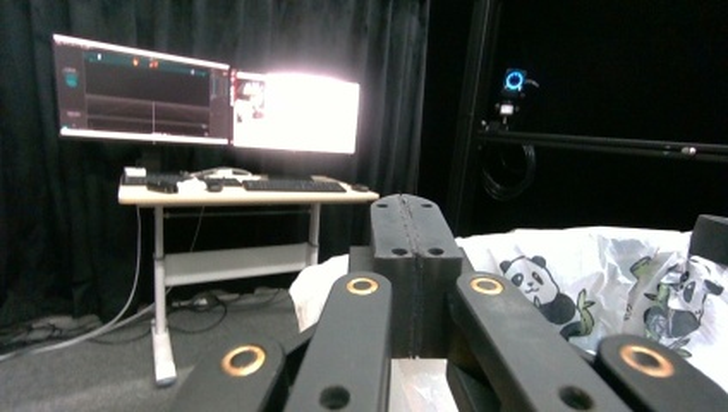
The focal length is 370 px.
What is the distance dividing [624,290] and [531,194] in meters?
1.144

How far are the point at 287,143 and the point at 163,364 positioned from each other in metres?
1.068

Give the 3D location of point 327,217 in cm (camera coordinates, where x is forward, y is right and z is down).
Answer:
(225.3, -22.9, 6.0)

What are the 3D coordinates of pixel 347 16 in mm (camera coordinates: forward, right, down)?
(2129, -100, -1096)

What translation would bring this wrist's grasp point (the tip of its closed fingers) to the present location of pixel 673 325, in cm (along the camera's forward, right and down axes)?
(9.6, 16.5, 5.9)

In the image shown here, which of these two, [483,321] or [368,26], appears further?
[368,26]

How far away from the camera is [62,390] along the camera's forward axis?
4.328 feet

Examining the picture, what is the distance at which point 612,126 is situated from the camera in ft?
3.432

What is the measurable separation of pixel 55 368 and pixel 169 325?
431 mm

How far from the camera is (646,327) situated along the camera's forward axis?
0.715ft

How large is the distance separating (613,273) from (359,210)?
7.006 feet

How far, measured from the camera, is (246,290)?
214.1 centimetres

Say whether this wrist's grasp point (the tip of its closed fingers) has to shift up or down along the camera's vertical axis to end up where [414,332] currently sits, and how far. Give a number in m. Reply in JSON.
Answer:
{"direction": "down", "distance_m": 0.021}

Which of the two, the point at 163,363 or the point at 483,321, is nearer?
the point at 483,321

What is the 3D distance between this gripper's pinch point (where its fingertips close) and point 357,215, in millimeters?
2260

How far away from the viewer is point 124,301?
1.753m

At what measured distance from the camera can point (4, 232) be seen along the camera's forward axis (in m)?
1.526

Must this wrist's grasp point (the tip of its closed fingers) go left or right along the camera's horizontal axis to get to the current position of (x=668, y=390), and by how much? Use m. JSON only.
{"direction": "right", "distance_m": 0.031}

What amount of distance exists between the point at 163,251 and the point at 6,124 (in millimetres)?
772

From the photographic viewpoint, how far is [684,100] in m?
0.904

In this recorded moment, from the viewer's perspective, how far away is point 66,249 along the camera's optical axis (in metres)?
1.662

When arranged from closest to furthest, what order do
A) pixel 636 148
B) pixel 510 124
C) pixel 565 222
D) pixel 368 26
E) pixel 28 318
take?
1. pixel 636 148
2. pixel 565 222
3. pixel 510 124
4. pixel 28 318
5. pixel 368 26

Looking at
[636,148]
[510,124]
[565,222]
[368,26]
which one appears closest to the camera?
[636,148]

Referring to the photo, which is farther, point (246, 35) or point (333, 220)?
point (333, 220)

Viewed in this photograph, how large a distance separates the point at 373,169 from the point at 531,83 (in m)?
1.221

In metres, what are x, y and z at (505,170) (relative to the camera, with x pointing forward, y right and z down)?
(1.398, 0.528, -0.137)

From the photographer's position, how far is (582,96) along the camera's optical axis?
3.686ft
